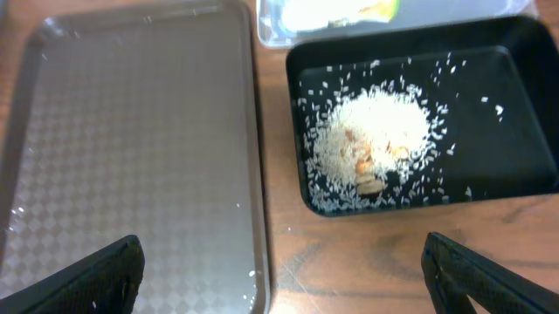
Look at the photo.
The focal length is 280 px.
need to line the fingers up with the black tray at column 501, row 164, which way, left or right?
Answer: Right
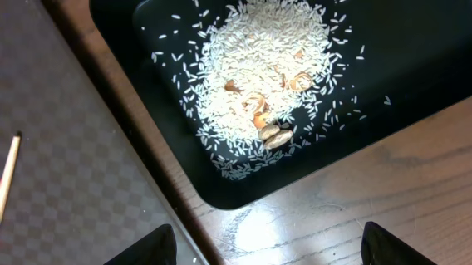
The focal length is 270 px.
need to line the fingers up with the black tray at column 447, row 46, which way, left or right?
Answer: Right
